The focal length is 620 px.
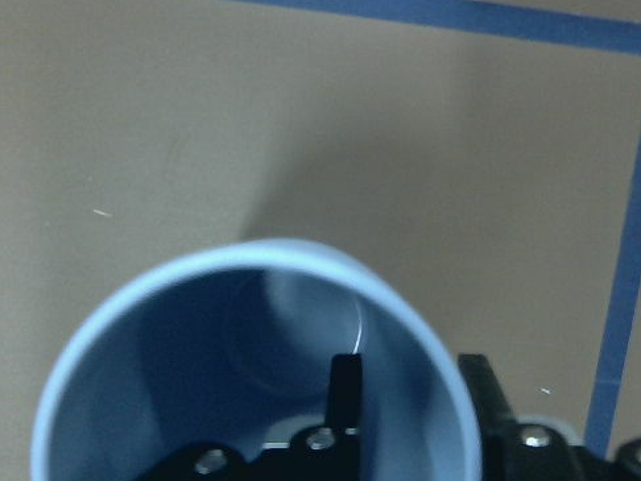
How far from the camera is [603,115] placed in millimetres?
199

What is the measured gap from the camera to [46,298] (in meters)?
0.215

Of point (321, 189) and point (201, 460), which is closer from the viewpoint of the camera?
point (201, 460)

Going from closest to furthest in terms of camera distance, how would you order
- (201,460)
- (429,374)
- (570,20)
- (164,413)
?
(201,460) → (429,374) → (164,413) → (570,20)

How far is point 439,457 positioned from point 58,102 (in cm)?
16.0

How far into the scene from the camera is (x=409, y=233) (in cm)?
20.8

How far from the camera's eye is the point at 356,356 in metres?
0.154

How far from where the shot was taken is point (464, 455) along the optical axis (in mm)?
118

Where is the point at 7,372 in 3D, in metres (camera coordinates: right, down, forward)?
(-0.107, 0.045, 0.221)

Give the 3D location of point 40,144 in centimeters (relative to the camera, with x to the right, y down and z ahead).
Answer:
(-9.0, -3.1, 20.7)

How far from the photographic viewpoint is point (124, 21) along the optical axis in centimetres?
19.9

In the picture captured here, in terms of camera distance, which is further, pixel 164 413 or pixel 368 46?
pixel 368 46

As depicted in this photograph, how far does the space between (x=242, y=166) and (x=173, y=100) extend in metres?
0.030

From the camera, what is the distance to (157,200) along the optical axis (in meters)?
0.209

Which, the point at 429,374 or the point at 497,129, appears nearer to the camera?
the point at 429,374

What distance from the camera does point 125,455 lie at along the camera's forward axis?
141mm

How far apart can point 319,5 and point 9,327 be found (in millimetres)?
149

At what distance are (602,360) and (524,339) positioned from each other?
1.17 inches

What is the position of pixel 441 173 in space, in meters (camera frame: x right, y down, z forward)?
(0.040, -0.022, 0.204)

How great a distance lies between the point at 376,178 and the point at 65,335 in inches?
4.68

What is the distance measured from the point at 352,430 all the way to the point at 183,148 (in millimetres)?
120

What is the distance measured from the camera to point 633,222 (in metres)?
0.204

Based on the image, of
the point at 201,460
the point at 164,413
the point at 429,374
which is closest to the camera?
the point at 201,460
